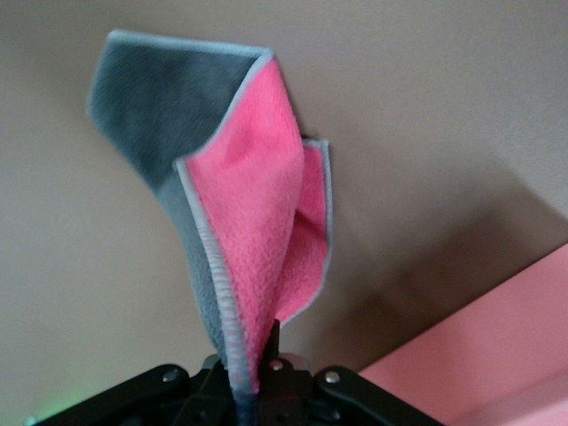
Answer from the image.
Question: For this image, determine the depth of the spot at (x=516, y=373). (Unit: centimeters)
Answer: About 18.8 centimeters.

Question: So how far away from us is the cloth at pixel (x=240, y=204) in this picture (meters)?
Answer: About 0.167 meters.

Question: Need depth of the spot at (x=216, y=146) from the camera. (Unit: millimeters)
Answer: About 217 millimeters.

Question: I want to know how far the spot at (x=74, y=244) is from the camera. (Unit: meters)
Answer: About 0.315 meters.

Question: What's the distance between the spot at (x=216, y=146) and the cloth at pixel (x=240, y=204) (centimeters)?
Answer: About 6.7 centimeters.

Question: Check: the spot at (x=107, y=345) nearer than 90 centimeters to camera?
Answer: Yes.

